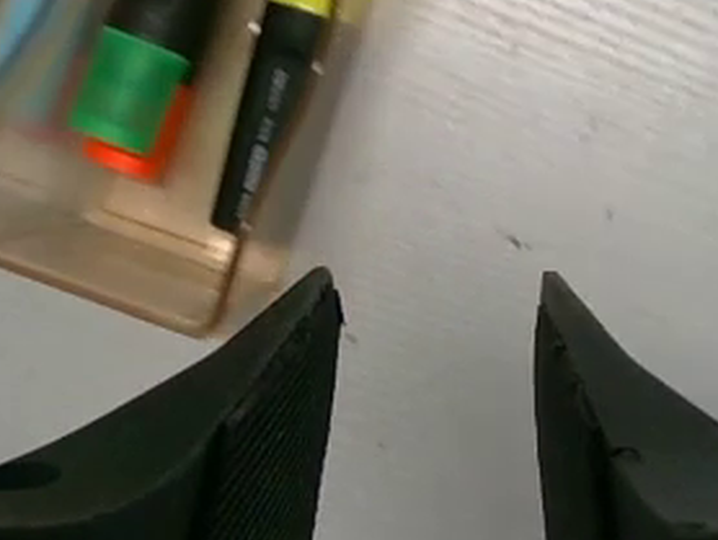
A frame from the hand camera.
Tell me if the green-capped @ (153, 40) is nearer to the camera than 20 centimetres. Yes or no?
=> No.
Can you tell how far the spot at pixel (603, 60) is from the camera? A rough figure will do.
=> About 30 centimetres.
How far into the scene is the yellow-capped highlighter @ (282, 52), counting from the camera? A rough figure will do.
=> About 31 centimetres.
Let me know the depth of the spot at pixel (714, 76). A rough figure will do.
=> About 30 centimetres.
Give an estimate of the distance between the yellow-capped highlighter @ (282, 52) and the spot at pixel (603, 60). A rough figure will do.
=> About 10 centimetres.
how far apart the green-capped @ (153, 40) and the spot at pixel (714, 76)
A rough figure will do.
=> About 17 centimetres.
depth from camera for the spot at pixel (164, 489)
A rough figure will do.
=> About 8 centimetres.
